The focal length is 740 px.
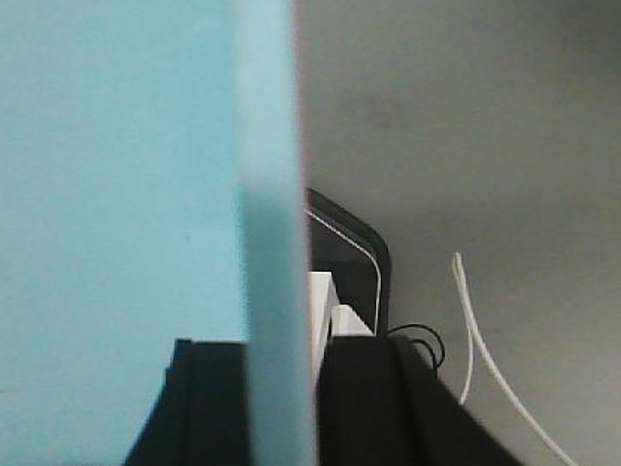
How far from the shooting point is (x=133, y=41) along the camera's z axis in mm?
179

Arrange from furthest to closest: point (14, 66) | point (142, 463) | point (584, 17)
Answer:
1. point (584, 17)
2. point (14, 66)
3. point (142, 463)

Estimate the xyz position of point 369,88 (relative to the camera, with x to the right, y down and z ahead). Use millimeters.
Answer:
(79, -194, 980)

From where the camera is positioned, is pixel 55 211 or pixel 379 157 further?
pixel 379 157

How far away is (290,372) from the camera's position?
0.089 m

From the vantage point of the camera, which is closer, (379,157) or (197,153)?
(197,153)

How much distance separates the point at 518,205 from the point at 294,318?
3.010 ft

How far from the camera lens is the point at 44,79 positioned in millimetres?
179

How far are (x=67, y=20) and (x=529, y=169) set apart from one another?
85.7cm

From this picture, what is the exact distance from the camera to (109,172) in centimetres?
18.1

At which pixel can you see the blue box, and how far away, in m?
(17, 156), 0.180 m

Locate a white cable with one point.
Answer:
(496, 371)

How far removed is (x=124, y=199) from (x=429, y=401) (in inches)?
4.34

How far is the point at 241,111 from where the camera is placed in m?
0.093

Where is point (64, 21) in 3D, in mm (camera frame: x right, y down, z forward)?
(-60, -52, 178)

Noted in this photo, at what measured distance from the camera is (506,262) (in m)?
0.975

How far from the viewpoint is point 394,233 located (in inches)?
38.68

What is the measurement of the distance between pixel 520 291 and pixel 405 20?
38.9 cm

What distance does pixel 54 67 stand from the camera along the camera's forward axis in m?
0.179
